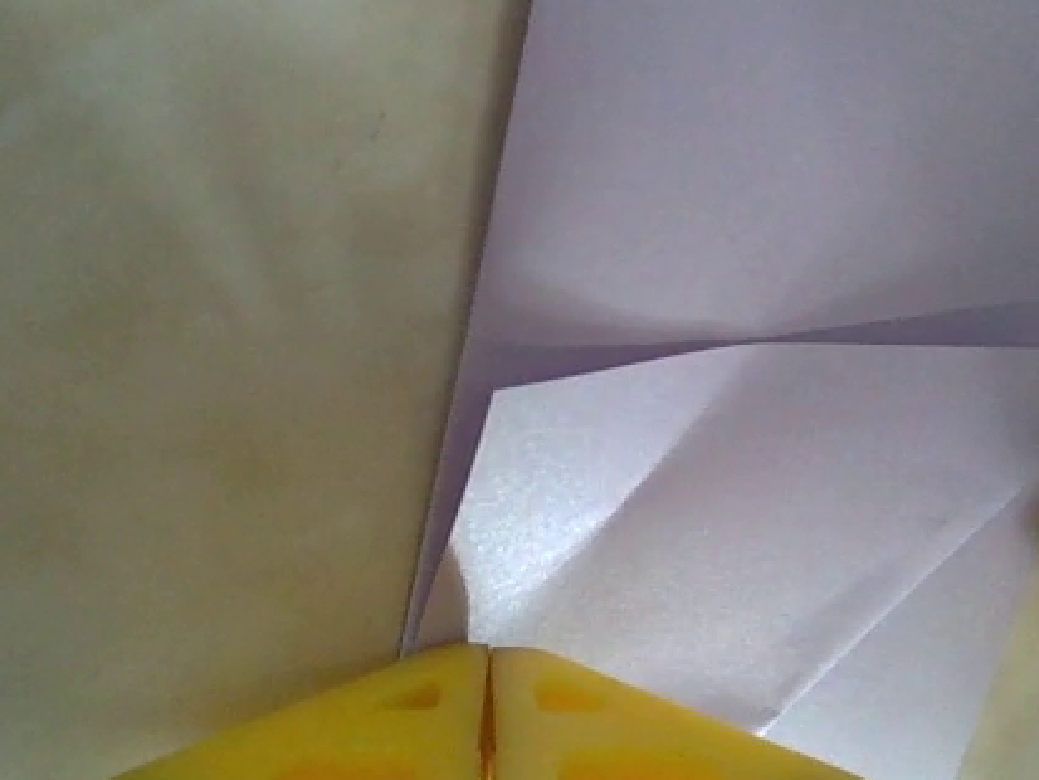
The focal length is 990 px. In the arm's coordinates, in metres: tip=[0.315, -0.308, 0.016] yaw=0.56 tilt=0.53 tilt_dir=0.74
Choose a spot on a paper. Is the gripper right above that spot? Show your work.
Paper: pixel (891, 3)
Spot straight below the gripper: (484, 687)
Error right in the image ≈ 0.041 m
Error up in the image ≈ 0.062 m
Image right, in the arm's axes = (cos(yaw), sin(yaw)) = (cos(0.56), sin(0.56)) = (0.847, 0.531)
Image up, in the arm's axes = (-sin(yaw), cos(yaw)) = (-0.531, 0.847)
Move = error right · image right + error up · image up = 0.041 · (0.847, 0.531) + 0.062 · (-0.531, 0.847) = (0.002, 0.074) m
Target = tip + move = (0.315, -0.308) + (0.002, 0.074) = (0.317, -0.234) m
Distance to move = √(0.002² + 0.074²) = 0.074 m
Lined up (within 0.02 m)? 0.074 ≥ 0.02, so no
